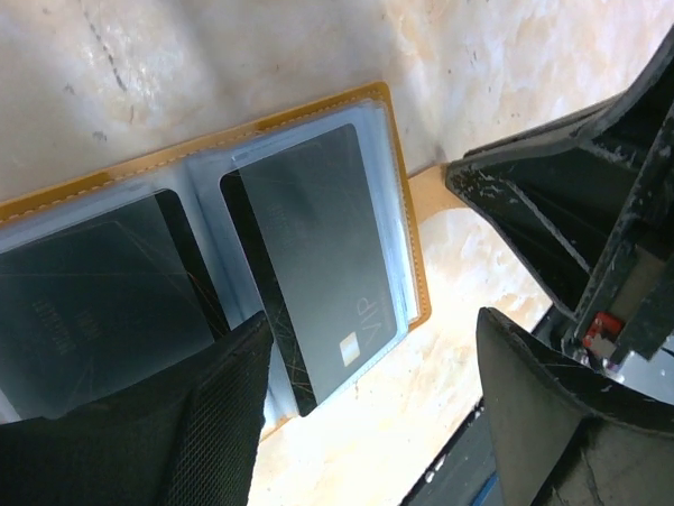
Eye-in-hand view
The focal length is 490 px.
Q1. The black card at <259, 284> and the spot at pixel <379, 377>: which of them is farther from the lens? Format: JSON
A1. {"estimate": "spot at pixel <379, 377>"}

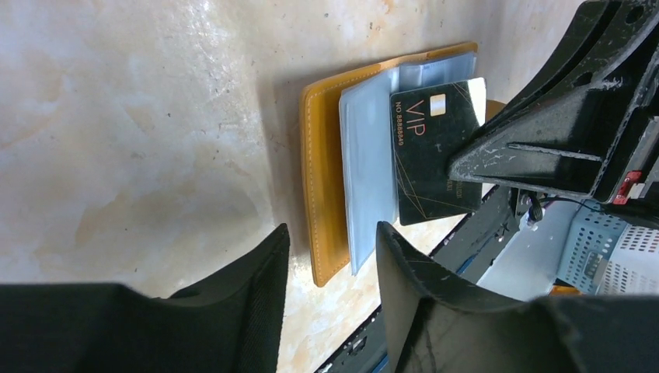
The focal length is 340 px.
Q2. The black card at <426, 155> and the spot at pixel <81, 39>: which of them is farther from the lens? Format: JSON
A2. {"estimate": "black card at <426, 155>"}

